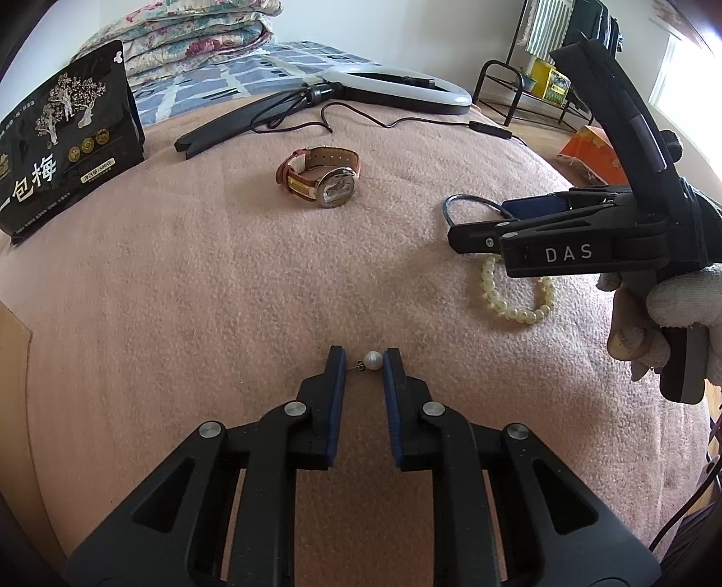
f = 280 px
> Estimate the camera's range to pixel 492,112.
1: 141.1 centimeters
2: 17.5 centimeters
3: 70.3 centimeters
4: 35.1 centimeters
1
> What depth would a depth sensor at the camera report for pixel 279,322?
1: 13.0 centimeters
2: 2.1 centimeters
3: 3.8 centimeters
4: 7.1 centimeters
1
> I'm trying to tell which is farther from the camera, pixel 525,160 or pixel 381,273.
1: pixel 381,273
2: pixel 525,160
2
